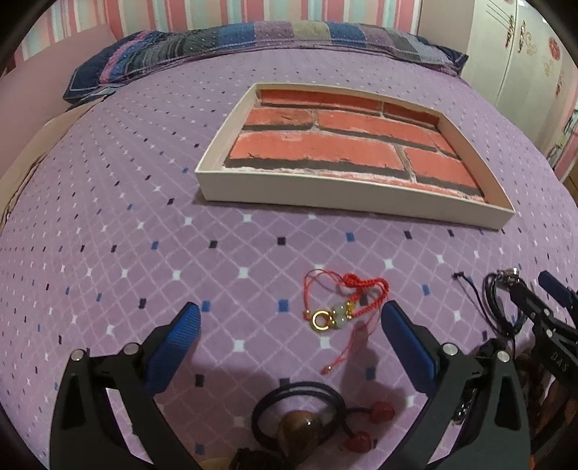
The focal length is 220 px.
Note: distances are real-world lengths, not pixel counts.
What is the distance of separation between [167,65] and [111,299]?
1.04 metres

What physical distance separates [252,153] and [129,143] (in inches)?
9.41

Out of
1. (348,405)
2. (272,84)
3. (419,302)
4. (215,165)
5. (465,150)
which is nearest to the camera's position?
(348,405)

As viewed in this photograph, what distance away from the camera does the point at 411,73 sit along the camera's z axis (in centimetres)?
55.1

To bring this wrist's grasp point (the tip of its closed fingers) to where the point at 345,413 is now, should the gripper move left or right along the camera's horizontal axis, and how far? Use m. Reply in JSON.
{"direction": "right", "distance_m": 0.033}

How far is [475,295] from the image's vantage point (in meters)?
0.13

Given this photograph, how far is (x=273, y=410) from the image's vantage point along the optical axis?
0.328 feet

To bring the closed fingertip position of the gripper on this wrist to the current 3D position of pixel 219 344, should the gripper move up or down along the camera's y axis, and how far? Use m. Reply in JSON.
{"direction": "down", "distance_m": 0.032}

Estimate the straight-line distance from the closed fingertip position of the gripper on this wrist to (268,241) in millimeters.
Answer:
50

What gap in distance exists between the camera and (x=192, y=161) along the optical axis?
23.0cm

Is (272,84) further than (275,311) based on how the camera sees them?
Yes

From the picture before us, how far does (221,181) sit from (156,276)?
0.298ft

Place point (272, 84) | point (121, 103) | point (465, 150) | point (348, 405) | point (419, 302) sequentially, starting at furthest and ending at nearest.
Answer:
1. point (121, 103)
2. point (272, 84)
3. point (465, 150)
4. point (419, 302)
5. point (348, 405)

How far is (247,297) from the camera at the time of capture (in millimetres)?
141

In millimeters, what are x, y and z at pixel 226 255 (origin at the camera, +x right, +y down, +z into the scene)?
(-46, 14, 159)

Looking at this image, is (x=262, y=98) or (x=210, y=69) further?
(x=210, y=69)

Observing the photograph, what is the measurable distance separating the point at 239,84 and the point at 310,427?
52.4cm

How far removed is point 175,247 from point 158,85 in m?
0.67

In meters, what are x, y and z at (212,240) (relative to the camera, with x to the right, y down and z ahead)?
(-0.060, 0.002, 0.167)

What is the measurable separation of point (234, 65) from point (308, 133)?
496 mm

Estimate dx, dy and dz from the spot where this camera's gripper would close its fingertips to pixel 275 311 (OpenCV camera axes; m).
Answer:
(-0.009, 0.013, 0.006)

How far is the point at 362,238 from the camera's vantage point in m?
0.17

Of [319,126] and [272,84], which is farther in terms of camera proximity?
[272,84]

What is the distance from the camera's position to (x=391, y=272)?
15.0cm

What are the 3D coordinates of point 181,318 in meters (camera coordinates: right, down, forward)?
(-0.050, 0.037, 0.089)

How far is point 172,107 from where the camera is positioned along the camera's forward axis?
0.34 metres

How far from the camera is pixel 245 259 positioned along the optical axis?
0.16 meters
